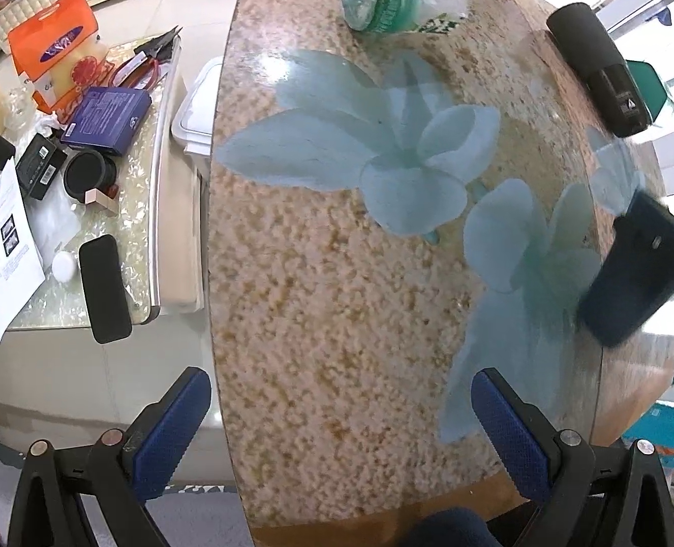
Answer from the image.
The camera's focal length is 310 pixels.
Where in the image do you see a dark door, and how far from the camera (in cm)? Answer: I don't see any dark door in this image.
Does pixel x=127, y=269 fall at a range of less than 20cm from the camera? (Y/N) Answer: N
Find the cluttered side table and give the pixel. Answer: x=148, y=228
What's the 3D distance pixel x=333, y=45 to pixel x=100, y=381? Report lengths in cm. Answer: Straight-line distance, pixel x=333, y=45 to pixel x=100, y=381: 111.8cm.
What's the distance from my viewpoint to the round table at pixel x=332, y=299? Report lengths in cm. Answer: From the lens, the round table at pixel x=332, y=299 is about 16.7cm away.
